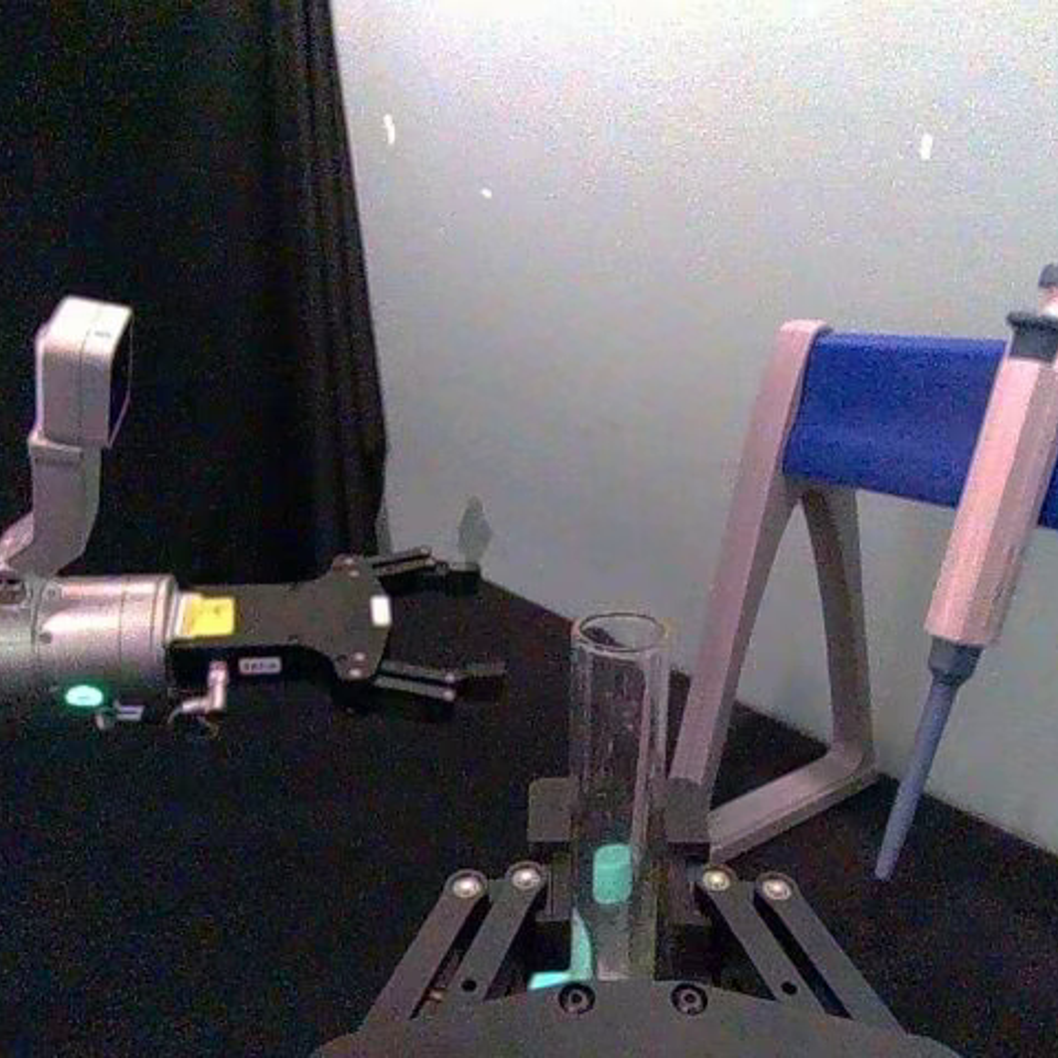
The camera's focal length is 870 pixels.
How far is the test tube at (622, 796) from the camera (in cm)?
14.0
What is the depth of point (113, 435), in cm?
32.0
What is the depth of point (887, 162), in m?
0.468
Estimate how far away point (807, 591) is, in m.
0.563
